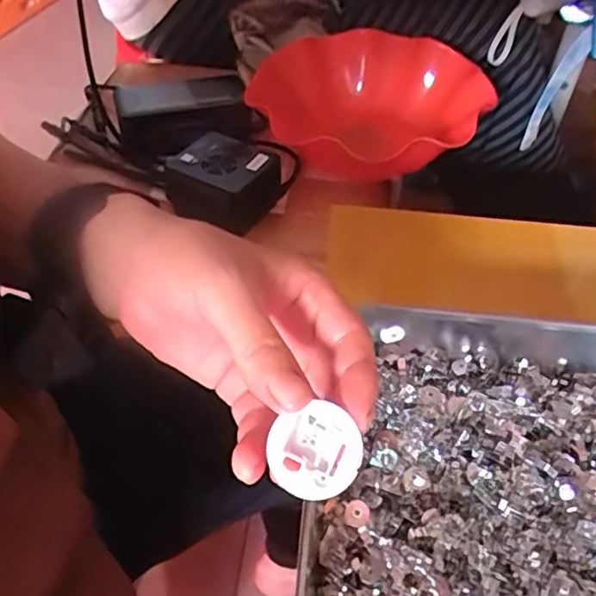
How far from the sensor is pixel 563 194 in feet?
2.328

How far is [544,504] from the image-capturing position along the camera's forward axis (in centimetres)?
28.2

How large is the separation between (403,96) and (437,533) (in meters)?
0.520

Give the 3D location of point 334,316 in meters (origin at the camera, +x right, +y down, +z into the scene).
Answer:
(0.015, 0.008, 0.248)

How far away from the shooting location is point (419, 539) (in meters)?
0.274

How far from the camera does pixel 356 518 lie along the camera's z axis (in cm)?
27.7

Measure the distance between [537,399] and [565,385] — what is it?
0.089 ft

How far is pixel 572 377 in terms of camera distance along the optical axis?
0.343 meters

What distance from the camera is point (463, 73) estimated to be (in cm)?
62.3

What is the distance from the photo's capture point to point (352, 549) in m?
0.269

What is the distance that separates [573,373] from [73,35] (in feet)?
8.053

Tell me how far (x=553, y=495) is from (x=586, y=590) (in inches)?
1.65

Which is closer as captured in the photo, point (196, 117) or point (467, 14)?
point (196, 117)

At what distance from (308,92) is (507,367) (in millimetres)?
438

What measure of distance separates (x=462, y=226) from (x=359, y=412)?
0.301m

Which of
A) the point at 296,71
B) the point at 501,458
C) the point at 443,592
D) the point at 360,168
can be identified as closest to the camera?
the point at 443,592

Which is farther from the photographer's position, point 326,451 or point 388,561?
point 388,561

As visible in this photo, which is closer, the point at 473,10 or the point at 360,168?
the point at 360,168

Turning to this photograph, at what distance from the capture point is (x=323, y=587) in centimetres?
25.7

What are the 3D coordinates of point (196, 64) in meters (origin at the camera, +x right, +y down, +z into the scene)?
(-0.129, -0.299, 0.770)

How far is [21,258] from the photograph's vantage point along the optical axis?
28.9 cm

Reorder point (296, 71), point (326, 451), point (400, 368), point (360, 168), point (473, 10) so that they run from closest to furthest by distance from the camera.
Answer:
1. point (326, 451)
2. point (400, 368)
3. point (360, 168)
4. point (296, 71)
5. point (473, 10)

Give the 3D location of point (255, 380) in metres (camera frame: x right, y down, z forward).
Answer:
(-0.016, 0.030, 0.222)
